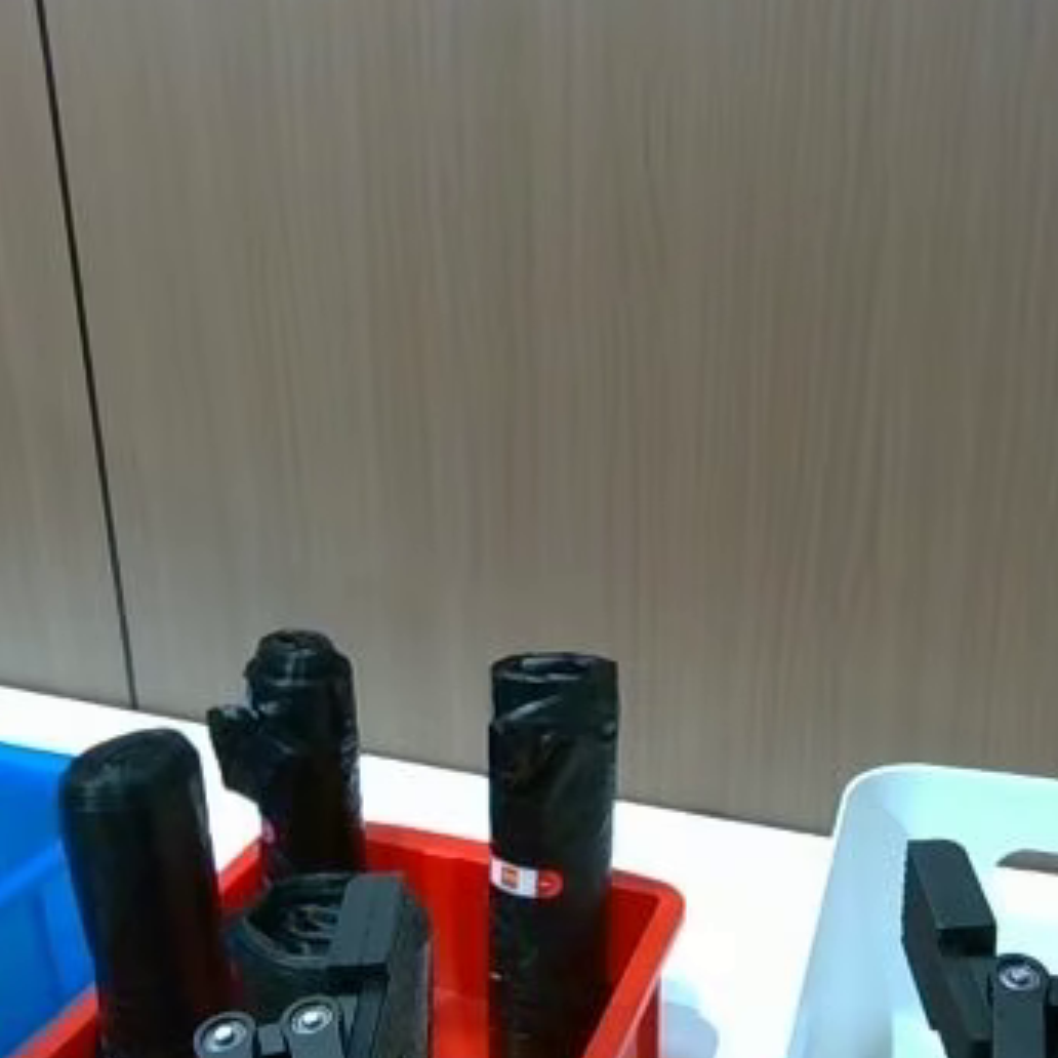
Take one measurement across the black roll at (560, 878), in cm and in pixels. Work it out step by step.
Actual span ≈ 4.2 cm
Opposite edges: (490, 878), (607, 878)
Apparent span = 607 - 490 = 117 px
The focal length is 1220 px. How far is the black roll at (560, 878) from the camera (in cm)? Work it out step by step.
Distance from the camera = focal length · actual span / apparent span = 1220 · 4.2 / 117 = 43.8 cm
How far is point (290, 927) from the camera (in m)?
0.297
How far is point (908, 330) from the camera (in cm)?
53.9
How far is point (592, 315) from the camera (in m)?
0.583
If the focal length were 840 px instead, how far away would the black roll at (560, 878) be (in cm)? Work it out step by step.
Distance from the camera = focal length · actual span / apparent span = 840 · 4.2 / 117 = 30.2 cm
